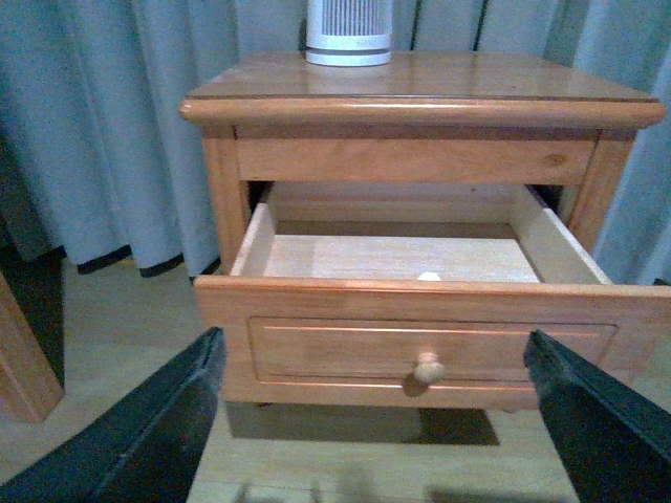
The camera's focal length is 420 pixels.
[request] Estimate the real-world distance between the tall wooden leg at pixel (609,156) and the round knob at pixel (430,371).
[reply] 11.7 inches
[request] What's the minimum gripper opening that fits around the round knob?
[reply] 1.0 inches
